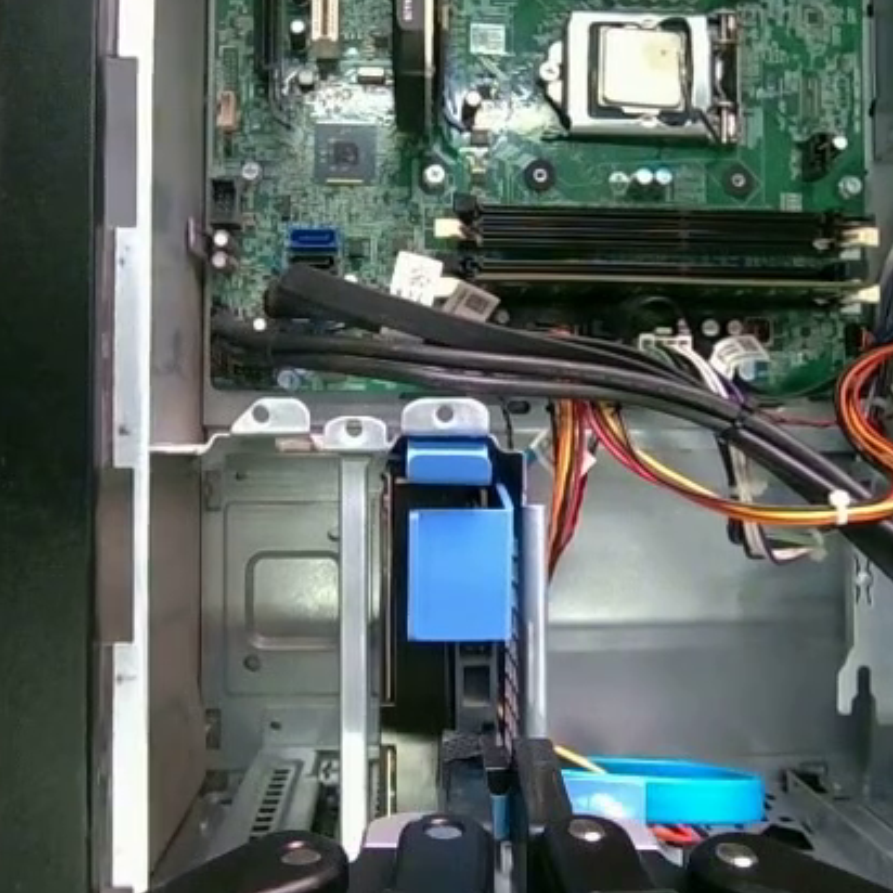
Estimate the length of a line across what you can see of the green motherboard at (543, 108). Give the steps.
Actual size ≈ 24.7 cm
Endpoints: (211, 108), (865, 108)
Size in pixels = 865 − 211 = 654 px
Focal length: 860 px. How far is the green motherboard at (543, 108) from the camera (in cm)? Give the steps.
Distance from the camera = focal length × actual size ÷ size in pixels = 860 × 24.7 ÷ 654 = 32.5 cm
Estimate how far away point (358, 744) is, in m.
0.172
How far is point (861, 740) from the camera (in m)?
0.334
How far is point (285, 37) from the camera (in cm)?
31.2
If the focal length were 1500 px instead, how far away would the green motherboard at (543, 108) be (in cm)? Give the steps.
Distance from the camera = focal length × actual size ÷ size in pixels = 1500 × 24.7 ÷ 654 = 56.7 cm
